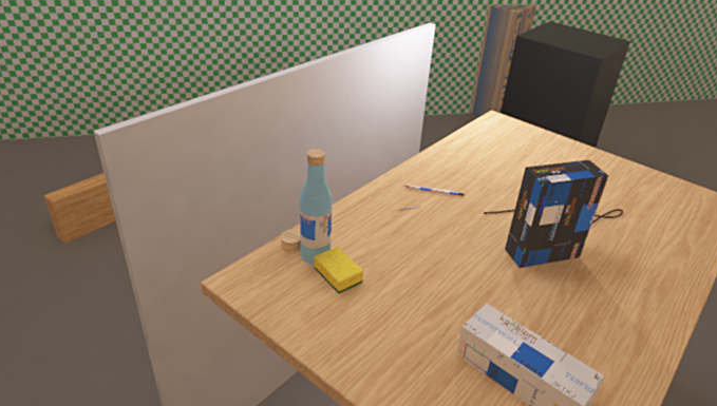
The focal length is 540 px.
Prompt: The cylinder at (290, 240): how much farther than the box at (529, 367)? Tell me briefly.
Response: Roughly 27.8 cm farther from the camera.

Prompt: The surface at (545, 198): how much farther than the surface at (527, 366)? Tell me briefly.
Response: Roughly 18.7 cm farther from the camera.

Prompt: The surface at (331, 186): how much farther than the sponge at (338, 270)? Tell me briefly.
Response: Roughly 63.9 cm farther from the camera.

